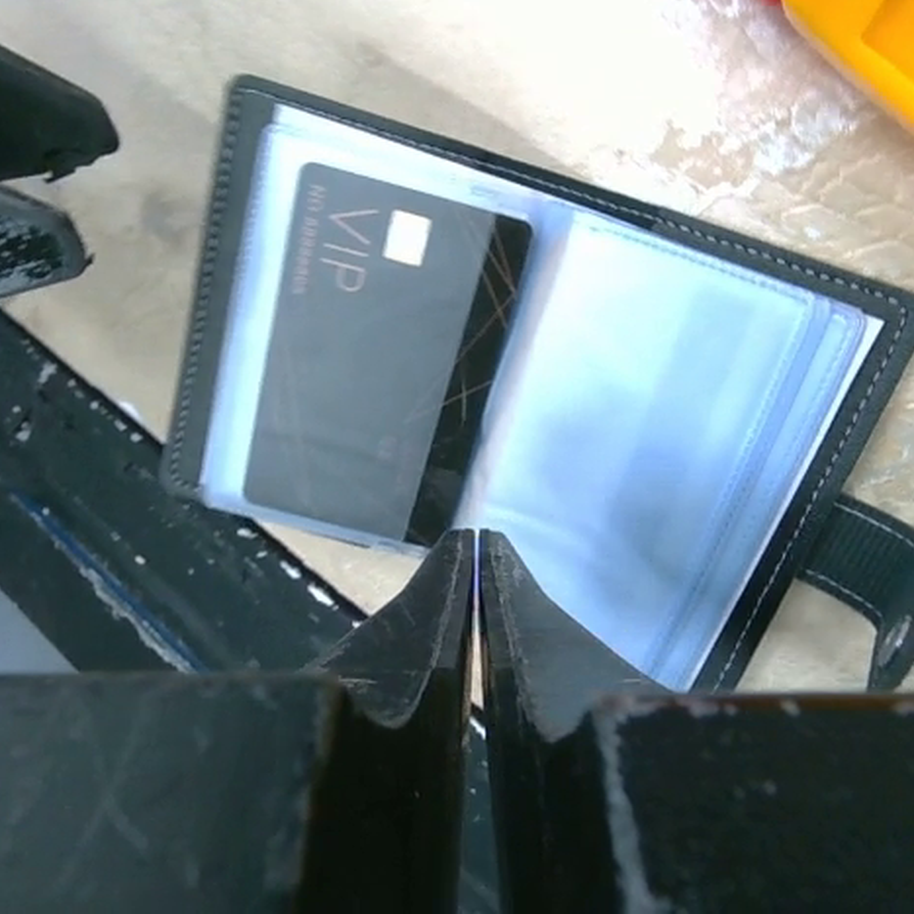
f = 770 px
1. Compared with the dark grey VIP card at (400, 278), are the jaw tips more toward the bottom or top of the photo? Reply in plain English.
The jaw tips are nearer the bottom of the photo than the dark grey VIP card at (400, 278).
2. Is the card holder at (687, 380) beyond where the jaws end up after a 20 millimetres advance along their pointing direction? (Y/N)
Y
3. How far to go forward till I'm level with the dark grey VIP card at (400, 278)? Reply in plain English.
Projected onto the approach axis, the distance from the fingertips to the dark grey VIP card at (400, 278) comes to 6.2 centimetres.
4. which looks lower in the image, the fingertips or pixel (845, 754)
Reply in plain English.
Pixel (845, 754) is lower in the image.
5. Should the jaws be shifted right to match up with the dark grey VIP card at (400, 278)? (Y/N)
N
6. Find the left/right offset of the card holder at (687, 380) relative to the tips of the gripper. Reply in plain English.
The side-to-side move that centers the gripper on the card holder at (687, 380) is 4.5 centimetres to the right.
